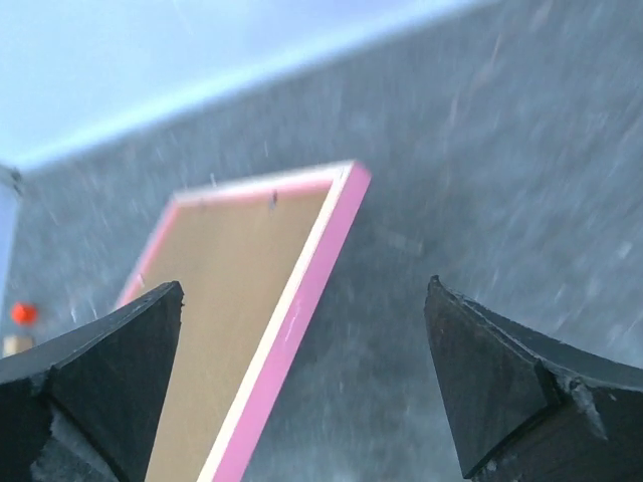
distance from camera to pixel (151, 331)?
[a] 4.6in [b] 6.8in [c] 3.1in [d] 2.1in
[a] 4.6in
Tell me if pixel (343, 47) is beyond 10in from the camera.
[a] No [b] Yes
[b] Yes
In this picture, how far from the camera is pixel (134, 406)?
[a] 10.8in [b] 4.1in [c] 6.7in [d] 2.5in
[b] 4.1in
Pixel (254, 63) is how far from pixel (642, 115)?
[a] 14.5in [b] 41.5in [c] 29.2in [d] 20.6in
[d] 20.6in
Pixel (642, 115) or pixel (254, 63), which one's closer?
[a] pixel (642, 115) [b] pixel (254, 63)
[a] pixel (642, 115)
Tell me the distance between the camera and pixel (199, 170).
[a] 9.2in [b] 27.2in [c] 15.8in [d] 46.9in
[b] 27.2in
What's the z-distance of pixel (485, 196) from the camera?
[a] 20.1in [b] 9.5in [c] 4.5in [d] 2.1in
[a] 20.1in
